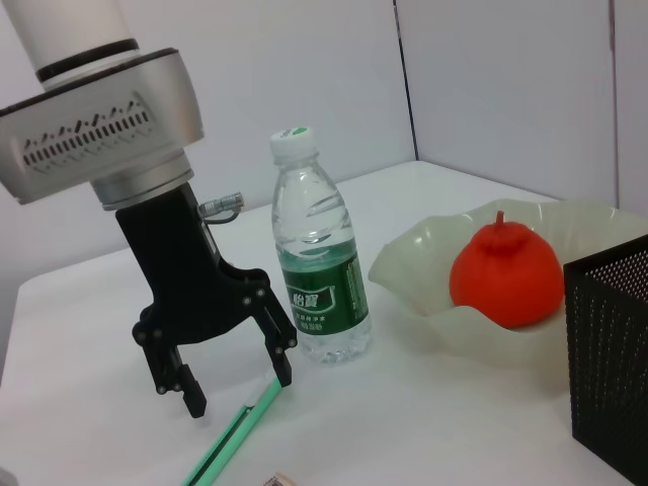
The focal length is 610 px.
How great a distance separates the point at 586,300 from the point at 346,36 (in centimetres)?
67.4

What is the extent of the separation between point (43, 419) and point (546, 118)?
569mm

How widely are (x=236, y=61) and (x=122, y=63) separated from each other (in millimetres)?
573

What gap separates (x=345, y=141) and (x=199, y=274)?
60.1 cm

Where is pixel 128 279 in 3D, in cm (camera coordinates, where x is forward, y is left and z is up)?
(73.2, 24.1, -4.2)

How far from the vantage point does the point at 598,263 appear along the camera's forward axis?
1.064ft

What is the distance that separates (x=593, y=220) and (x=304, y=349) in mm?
265

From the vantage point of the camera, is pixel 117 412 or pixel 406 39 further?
pixel 406 39

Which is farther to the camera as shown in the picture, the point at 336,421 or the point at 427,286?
the point at 427,286

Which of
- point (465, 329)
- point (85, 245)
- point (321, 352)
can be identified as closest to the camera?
point (465, 329)

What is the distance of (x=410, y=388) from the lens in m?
0.428

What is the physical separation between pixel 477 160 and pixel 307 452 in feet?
1.794

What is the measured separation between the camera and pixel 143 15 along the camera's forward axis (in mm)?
786

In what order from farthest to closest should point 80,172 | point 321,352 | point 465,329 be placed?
point 321,352
point 465,329
point 80,172

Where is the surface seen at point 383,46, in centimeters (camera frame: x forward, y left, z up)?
(90.8, -7.7, 29.3)

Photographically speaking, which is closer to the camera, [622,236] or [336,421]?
[336,421]

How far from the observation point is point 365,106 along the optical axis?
92.6 centimetres

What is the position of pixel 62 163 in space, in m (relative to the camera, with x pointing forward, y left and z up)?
(0.296, 0.129, 0.039)

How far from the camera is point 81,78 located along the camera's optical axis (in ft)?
0.953

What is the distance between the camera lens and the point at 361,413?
1.355 feet

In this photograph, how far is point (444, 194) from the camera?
79.5 cm

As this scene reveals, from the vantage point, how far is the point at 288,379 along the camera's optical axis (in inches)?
17.30

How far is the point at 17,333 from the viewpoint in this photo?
0.650 metres
